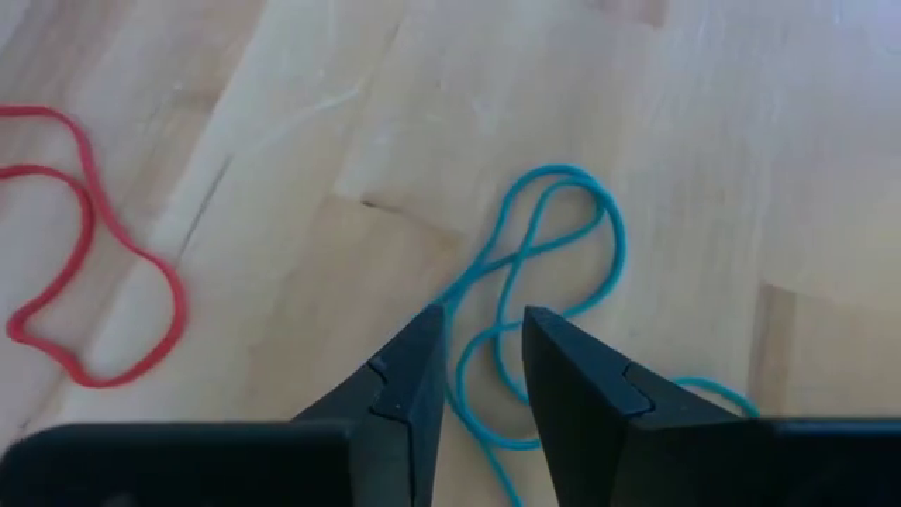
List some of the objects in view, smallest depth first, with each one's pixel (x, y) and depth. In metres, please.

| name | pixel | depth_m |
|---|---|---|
| red rope | [90, 193] | 0.138 |
| teal rope | [569, 175] | 0.142 |

